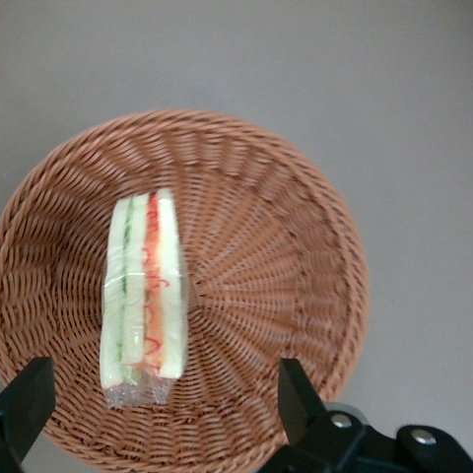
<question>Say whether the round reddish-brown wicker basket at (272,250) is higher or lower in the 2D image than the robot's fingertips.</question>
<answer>higher</answer>
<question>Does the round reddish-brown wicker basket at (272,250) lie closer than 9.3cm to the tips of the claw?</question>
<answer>no</answer>
